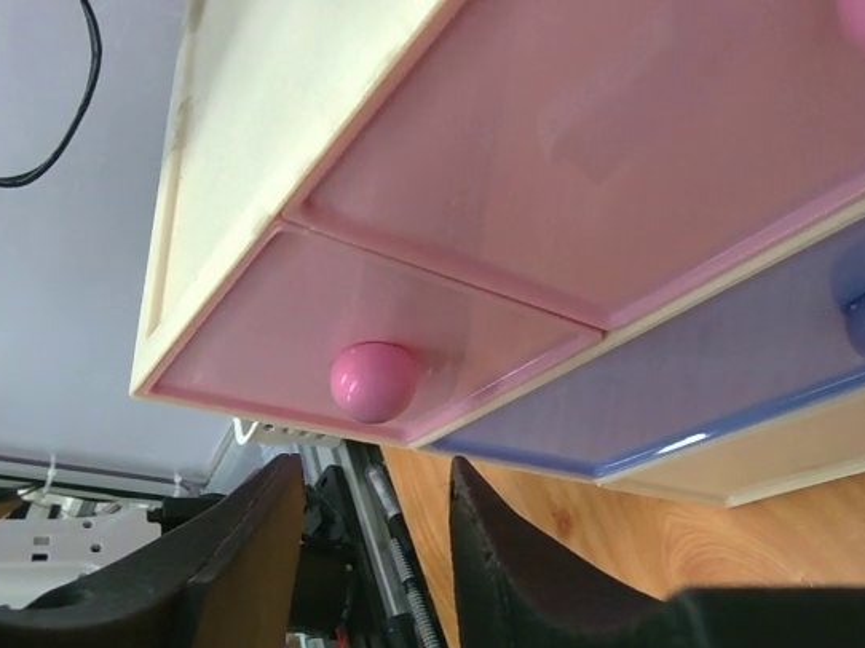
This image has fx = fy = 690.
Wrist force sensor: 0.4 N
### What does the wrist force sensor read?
The wrist force sensor reads 0.4 N.

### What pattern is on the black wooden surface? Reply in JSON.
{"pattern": "wood grain", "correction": "The wooden surface is light brown, not black."}

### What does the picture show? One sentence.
Dark gripper fingers are near a cream-framed cabinet with pink and blue fronts and round knobs, above a wooden surface.

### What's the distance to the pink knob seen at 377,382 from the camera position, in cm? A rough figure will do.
In camera coordinates, the pink knob seen at 377,382 has a depth of 15 centimeters.

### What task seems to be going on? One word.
Opening

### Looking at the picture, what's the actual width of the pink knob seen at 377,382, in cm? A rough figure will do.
Side to side, the width of the pink knob seen at 377,382 is about 2 centimeters.

